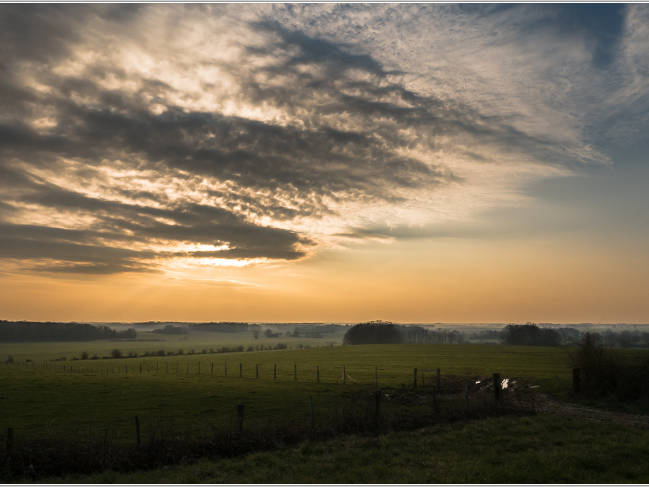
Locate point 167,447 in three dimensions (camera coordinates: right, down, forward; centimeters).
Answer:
(-453, 588, 1337)

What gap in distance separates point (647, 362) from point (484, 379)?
48.7ft

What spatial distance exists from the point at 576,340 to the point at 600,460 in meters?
21.0

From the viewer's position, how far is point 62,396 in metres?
37.6

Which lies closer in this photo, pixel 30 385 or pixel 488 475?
pixel 488 475

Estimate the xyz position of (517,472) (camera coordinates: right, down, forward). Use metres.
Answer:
(4.72, 5.61, 11.57)

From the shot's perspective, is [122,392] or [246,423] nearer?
[246,423]

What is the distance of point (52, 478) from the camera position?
461 inches

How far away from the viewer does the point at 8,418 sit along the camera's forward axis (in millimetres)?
27316

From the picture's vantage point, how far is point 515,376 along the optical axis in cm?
4389

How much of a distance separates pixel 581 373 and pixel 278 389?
2312cm

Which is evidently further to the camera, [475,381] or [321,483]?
[475,381]

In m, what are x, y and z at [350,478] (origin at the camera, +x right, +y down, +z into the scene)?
(0.63, 5.66, 11.26)

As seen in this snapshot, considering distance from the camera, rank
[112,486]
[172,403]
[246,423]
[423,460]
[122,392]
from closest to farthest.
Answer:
[112,486] < [423,460] < [246,423] < [172,403] < [122,392]

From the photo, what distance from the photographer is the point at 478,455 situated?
1326 centimetres

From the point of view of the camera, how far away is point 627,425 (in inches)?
755

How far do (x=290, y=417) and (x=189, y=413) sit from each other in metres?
7.02

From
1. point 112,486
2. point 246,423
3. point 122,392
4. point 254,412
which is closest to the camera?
point 112,486

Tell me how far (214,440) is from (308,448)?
9.39 feet

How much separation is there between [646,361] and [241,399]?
27738 millimetres

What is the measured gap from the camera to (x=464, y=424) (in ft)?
58.7

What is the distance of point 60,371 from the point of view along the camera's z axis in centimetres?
7243

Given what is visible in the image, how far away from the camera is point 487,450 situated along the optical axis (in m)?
13.8
